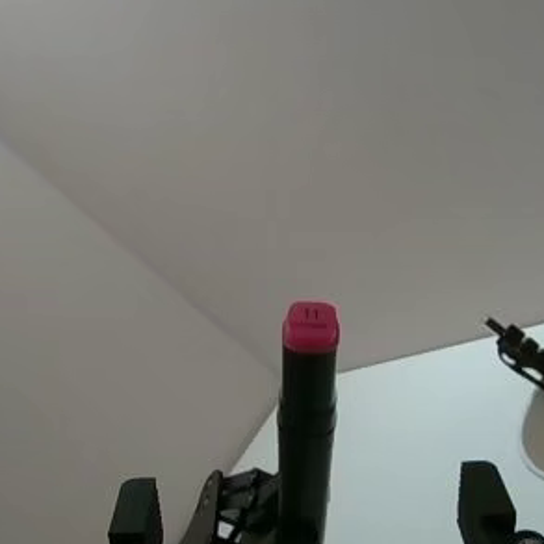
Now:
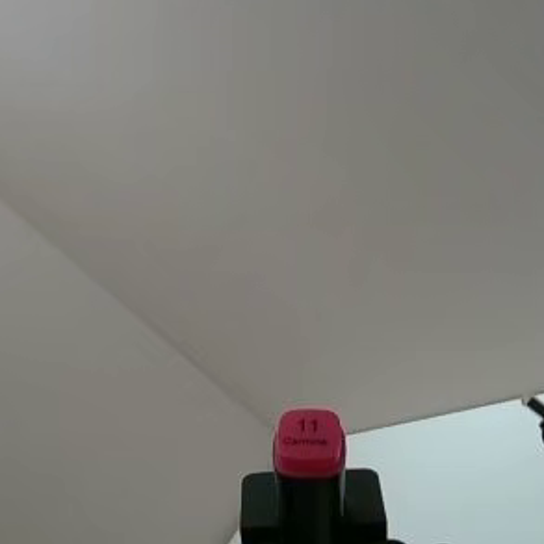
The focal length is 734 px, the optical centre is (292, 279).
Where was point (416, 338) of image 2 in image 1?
[399, 279]
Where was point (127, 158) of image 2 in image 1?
[124, 107]
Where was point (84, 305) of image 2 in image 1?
[83, 250]
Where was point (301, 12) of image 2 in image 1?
out of view
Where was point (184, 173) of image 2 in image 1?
[180, 121]
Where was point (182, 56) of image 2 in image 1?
[178, 8]
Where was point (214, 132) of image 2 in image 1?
[208, 82]
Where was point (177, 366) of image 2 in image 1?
[173, 309]
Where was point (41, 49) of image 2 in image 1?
[41, 0]
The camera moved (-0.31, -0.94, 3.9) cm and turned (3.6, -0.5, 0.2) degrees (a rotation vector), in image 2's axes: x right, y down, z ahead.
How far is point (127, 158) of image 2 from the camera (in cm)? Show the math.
Match in image 1: (124, 107)
Lens distortion: small
Without the rotation = (124, 107) rotated by (-3.6, 0.5, -0.2) degrees = (132, 156)
Parallax in x = 132 - 127 = 5 px, too small to triangulate
Depth ≈ 67.1 cm
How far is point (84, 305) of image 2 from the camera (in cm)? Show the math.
Match in image 1: (83, 250)
Lens distortion: small
Without the rotation = (83, 250) rotated by (-3.6, 0.5, -0.2) degrees = (90, 297)
Parallax in y = 297 - 305 = -8 px, too small to triangulate
Depth ≈ 90.6 cm
